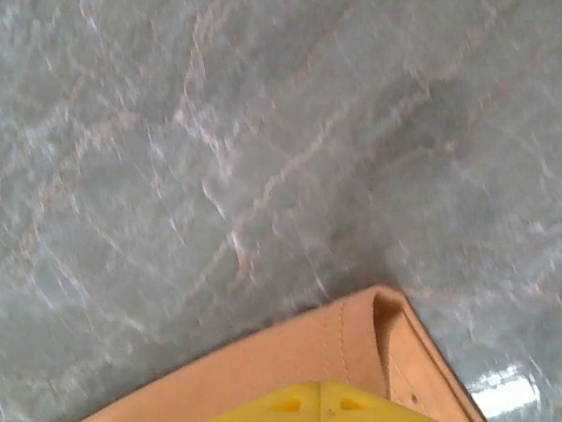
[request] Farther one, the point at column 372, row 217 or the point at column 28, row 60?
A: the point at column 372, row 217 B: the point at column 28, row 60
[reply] B
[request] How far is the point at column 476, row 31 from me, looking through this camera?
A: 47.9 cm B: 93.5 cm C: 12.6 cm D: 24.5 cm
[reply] C
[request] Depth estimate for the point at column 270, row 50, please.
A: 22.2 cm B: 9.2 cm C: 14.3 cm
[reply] C
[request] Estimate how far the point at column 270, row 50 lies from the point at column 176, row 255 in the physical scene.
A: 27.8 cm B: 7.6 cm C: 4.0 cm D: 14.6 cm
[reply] B
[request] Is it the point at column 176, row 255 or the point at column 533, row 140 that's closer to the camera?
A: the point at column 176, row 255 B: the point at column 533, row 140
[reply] B
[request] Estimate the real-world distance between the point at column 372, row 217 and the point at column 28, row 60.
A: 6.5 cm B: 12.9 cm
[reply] B
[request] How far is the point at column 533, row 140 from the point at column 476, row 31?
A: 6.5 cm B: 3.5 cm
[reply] B
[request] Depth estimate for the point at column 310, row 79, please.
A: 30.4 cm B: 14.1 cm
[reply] B
